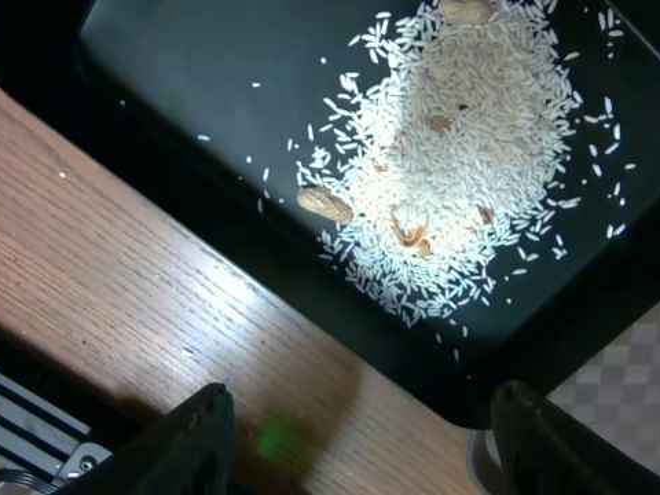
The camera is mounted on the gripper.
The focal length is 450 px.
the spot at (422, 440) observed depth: 10.2 inches.
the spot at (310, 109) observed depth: 7.9 inches.
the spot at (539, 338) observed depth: 8.4 inches.
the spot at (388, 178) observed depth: 8.1 inches.
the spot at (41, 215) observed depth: 9.4 inches.
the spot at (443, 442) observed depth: 10.1 inches.
